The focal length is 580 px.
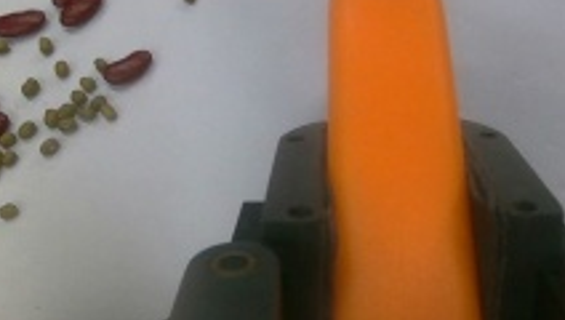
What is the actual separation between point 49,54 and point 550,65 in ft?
0.509

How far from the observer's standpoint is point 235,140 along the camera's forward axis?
170mm

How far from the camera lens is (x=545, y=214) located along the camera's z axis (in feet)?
0.232

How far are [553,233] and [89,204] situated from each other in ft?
0.427

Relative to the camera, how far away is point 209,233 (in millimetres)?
160

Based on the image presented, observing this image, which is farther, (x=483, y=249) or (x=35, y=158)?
(x=35, y=158)

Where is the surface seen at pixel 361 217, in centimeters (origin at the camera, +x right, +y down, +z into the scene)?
(1.1, 0.8, 8.1)

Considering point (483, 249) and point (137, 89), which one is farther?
point (137, 89)

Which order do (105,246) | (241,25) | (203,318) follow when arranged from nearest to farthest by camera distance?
(203,318), (105,246), (241,25)

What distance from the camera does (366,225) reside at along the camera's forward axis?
8.0 cm

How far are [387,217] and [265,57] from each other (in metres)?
0.109

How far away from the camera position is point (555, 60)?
169mm

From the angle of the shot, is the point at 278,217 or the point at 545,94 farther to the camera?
the point at 545,94

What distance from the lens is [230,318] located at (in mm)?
62

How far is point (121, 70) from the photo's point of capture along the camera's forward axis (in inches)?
7.05

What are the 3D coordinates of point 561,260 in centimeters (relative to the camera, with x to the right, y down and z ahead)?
(3.4, 1.2, 6.9)

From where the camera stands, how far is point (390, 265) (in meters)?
0.078

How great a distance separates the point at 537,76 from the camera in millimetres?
167

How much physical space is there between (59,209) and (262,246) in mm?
110

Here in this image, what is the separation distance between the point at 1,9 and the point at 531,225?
0.608ft

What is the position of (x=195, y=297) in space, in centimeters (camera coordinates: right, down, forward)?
(-0.9, 1.5, 6.6)

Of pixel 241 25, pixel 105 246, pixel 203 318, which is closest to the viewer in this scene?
pixel 203 318
